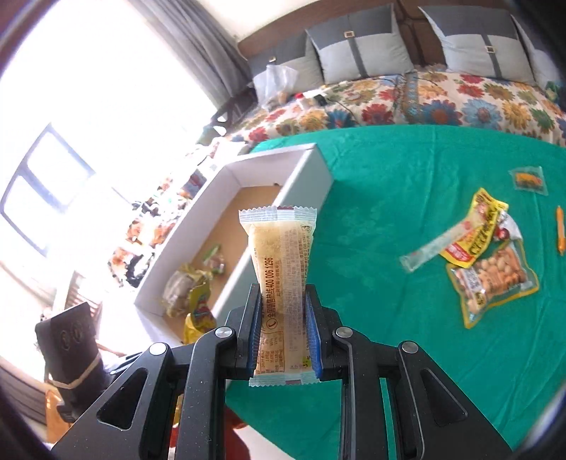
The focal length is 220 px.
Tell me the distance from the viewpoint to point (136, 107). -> 57.0 in.
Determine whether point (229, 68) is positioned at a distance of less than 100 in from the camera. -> Yes.
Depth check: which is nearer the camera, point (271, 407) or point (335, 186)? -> Point (271, 407).
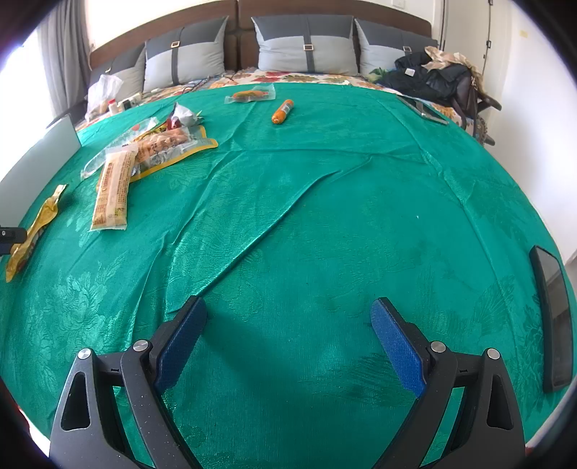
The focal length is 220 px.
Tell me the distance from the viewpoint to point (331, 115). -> 11.7 in.
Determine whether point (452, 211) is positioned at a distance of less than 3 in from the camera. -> No.
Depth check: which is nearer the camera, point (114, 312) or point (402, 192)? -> Point (114, 312).
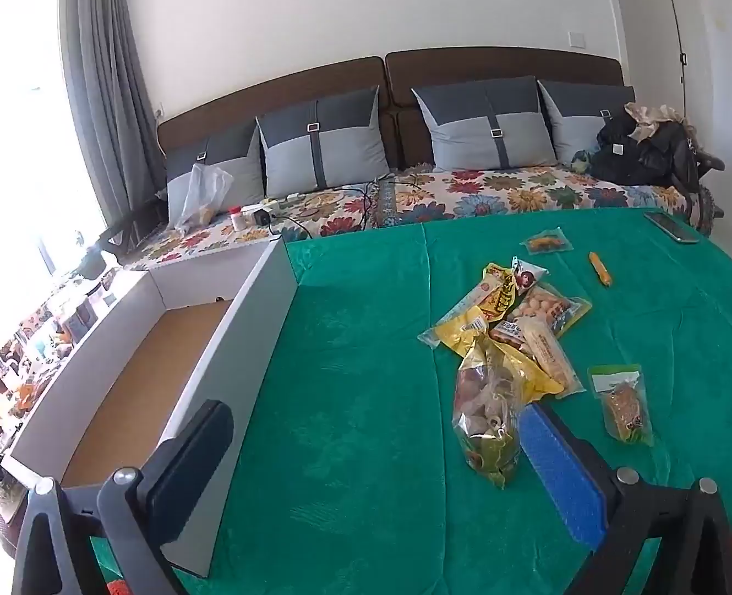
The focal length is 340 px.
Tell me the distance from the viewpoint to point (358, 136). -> 51.7 in.
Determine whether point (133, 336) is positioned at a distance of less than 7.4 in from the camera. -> No.
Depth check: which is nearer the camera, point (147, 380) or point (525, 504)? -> Point (525, 504).
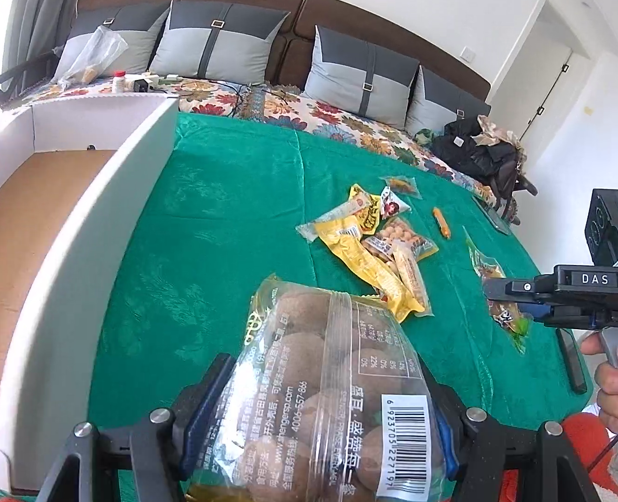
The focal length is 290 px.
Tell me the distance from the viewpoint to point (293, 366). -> 3.3 in.
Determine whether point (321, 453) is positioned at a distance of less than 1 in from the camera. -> No.
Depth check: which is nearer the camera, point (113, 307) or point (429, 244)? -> Point (113, 307).
